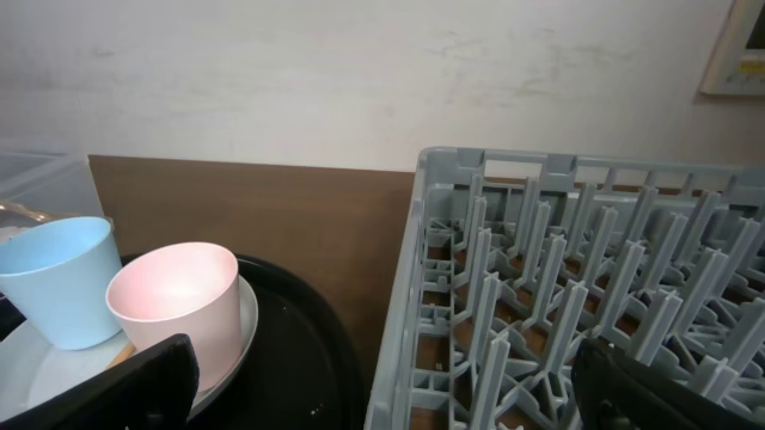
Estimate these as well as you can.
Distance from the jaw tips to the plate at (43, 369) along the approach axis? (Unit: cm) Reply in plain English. Along where the gripper points, the separation between its tips and the plate at (43, 369) is 13.9 centimetres.
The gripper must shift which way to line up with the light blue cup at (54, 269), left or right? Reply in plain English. Measured against the claw, the light blue cup at (54, 269) lies left.
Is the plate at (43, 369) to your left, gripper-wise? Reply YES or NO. YES
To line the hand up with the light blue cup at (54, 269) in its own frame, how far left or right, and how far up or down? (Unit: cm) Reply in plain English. In gripper coordinates, pointing the fingers straight at the light blue cup at (54, 269) calls for a shift of 21.3 centimetres left and 6.5 centimetres down.
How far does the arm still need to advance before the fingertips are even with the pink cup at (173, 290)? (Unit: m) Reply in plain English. Looking down the gripper's axis, the fingertips are behind the pink cup at (173, 290) by 0.155 metres.
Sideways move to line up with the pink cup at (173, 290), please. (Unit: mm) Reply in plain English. The horizontal offset in the image from the tool tip to the pink cup at (173, 290) is 147 millimetres left.
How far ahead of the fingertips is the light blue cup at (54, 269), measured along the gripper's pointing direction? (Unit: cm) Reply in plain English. Only counting the approach direction, the light blue cup at (54, 269) is forward of the fingertip plane by 14.0 centimetres.
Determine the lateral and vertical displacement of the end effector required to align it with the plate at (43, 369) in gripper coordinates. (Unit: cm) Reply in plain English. In gripper coordinates, pointing the fingers straight at the plate at (43, 369) calls for a shift of 25.0 centimetres left and 15.3 centimetres down.
